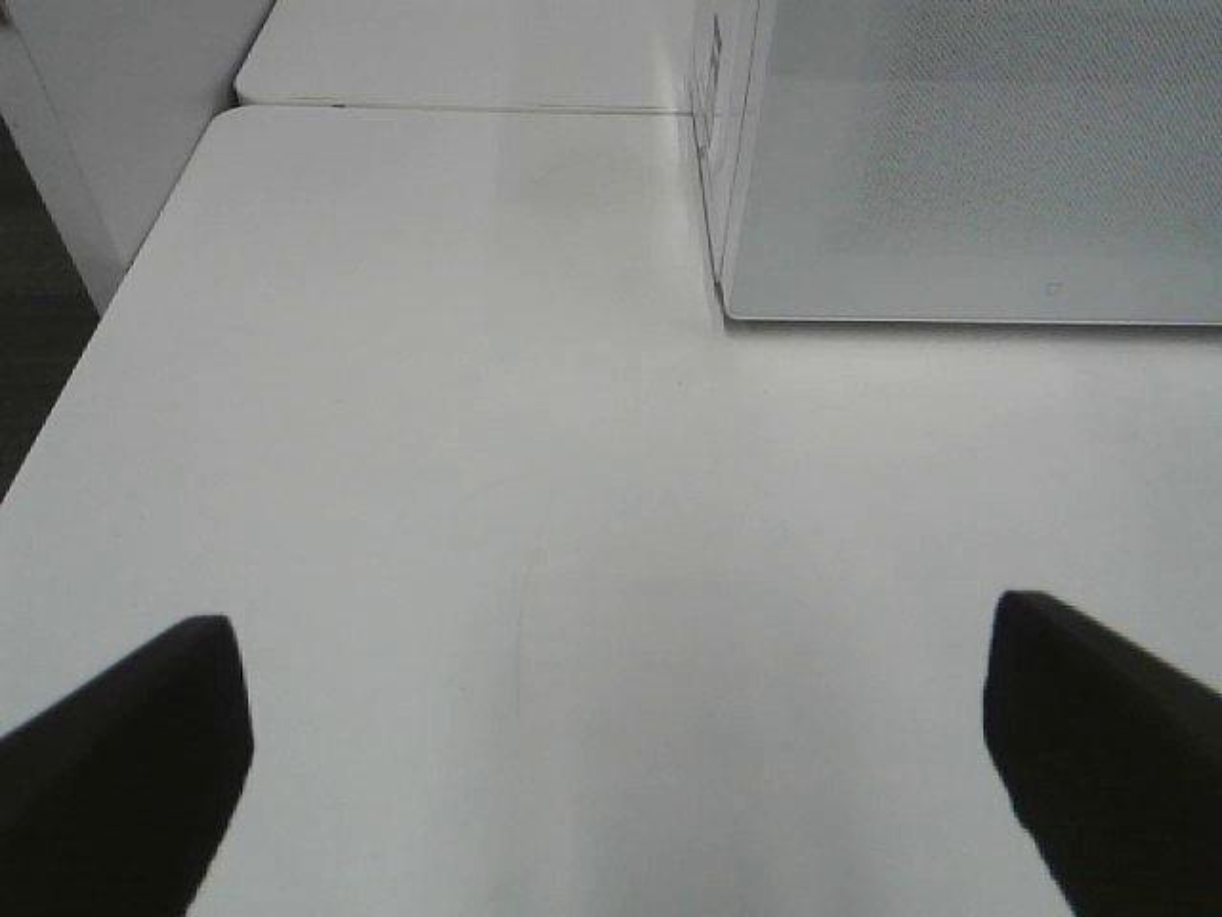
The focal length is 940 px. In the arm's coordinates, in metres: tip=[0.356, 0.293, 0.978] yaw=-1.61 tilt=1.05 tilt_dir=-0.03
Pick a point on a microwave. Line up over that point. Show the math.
Microwave: at (913, 161)
Going straight down, the gripper lands: below the image
Error right in the image ≈ 0.145 m
Error up in the image ≈ 0.325 m
Image right, in the arm's axes = (cos(yaw), sin(yaw)) = (cos(-1.61), sin(-1.61)) = (-0.039, -0.999)
Image up, in the arm's axes = (-sin(yaw), cos(yaw)) = (0.999, -0.039)
Move = error right · image right + error up · image up = 0.145 · (-0.039, -0.999) + 0.325 · (0.999, -0.039) = (0.319, -0.158) m
New position = tip + move = (0.356, 0.293) + (0.319, -0.158) = (0.675, 0.135) m
Length of the move = √(0.319² + (-0.158)²) = 0.356 m
Lined up before the move (within 0.02 m)? 0.356 ≥ 0.02, so no
